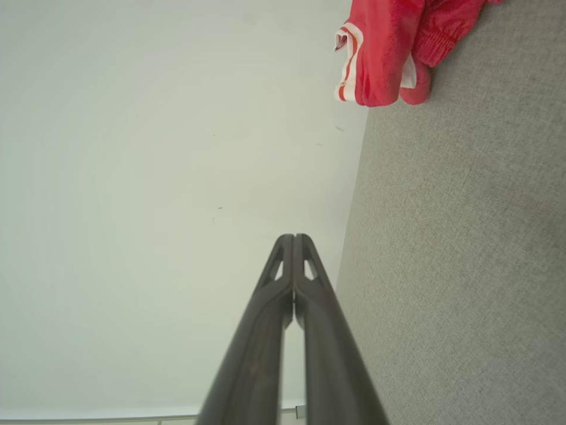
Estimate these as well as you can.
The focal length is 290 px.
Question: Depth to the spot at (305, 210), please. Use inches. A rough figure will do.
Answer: 24 inches

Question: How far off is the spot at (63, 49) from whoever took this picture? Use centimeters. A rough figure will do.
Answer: 44 centimeters

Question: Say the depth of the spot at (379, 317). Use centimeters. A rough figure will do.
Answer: 29 centimeters

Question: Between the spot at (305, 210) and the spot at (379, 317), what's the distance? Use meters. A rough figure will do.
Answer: 0.35 meters

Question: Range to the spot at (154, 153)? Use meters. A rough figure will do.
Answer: 0.53 meters

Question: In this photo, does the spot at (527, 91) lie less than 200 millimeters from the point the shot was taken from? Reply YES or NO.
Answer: YES

